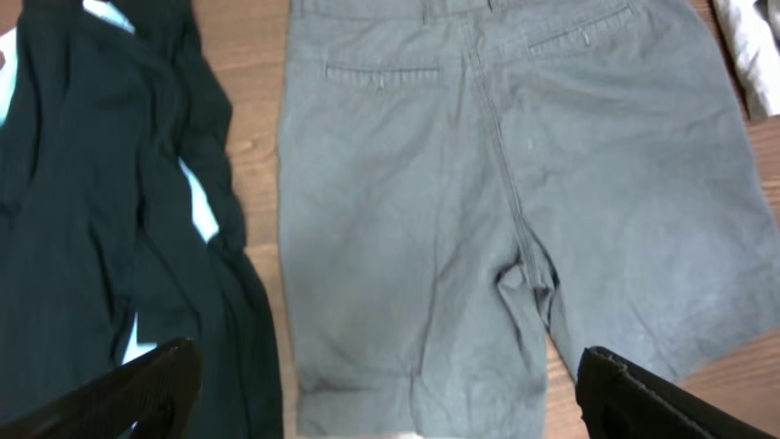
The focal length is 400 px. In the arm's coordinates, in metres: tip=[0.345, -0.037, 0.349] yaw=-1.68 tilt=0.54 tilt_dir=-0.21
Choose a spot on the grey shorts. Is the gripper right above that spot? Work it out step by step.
Grey shorts: pixel (524, 203)
Going straight down, the gripper lands at: (372, 275)
Error right in the image: about 0.177 m
Error up in the image: about 0.084 m
Image right, in the arm's axes = (cos(yaw), sin(yaw)) = (cos(-1.68), sin(-1.68)) = (-0.109, -0.994)
Image up, in the arm's axes = (-sin(yaw), cos(yaw)) = (0.994, -0.109)
Move = error right * image right + error up * image up = 0.177 * (-0.109, -0.994) + 0.084 * (0.994, -0.109) = (0.064, -0.185) m
New position = tip + move = (0.345, -0.037) + (0.064, -0.185) = (0.409, -0.222) m
Distance to move = sqrt(0.064^2 + (-0.185)^2) = 0.196 m
Lined up (within 0.02 m)? 0.196 >= 0.02, so no
